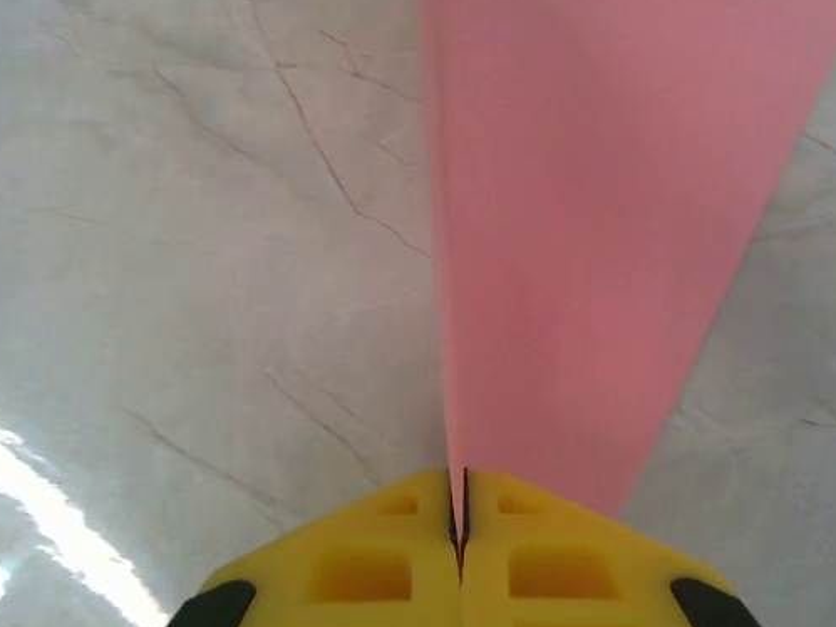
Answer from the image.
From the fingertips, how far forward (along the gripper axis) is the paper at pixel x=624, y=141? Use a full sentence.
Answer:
Projected onto the approach axis, the distance from the fingertips to the paper at pixel x=624, y=141 comes to 5.1 cm.
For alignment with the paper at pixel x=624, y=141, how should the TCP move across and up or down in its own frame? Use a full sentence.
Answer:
In the gripper frame, pointing the fingers straight at the paper at pixel x=624, y=141 calls for a shift of 3.0 cm to the right and 3.8 cm up.
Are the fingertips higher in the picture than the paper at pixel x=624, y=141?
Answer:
No.
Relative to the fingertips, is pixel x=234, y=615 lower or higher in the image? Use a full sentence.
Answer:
Pixel x=234, y=615 is lower in the image.
